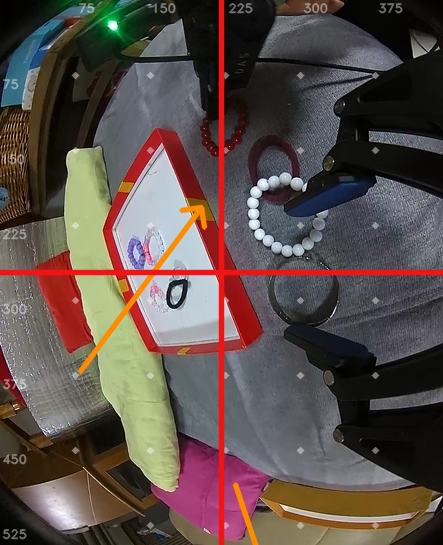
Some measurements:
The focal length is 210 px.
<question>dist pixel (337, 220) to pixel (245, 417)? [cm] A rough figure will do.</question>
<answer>Approximately 30 cm.</answer>
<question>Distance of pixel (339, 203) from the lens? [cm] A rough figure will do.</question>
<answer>The camera is 9 cm from pixel (339, 203).</answer>
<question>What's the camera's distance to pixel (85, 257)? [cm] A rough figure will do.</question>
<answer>Maybe 40 cm.</answer>
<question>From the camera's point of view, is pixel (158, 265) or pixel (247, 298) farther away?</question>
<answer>That would be pixel (158, 265).</answer>
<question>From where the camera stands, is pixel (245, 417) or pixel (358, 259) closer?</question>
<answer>Pixel (358, 259), by the look of it.</answer>
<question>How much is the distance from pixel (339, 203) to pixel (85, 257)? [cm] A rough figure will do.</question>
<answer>My estimate is 51 cm.</answer>
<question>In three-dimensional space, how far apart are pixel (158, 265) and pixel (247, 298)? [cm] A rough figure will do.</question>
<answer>Straight line: 16 cm.</answer>
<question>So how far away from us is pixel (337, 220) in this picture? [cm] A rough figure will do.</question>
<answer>Pixel (337, 220) sits about 14 cm away.</answer>
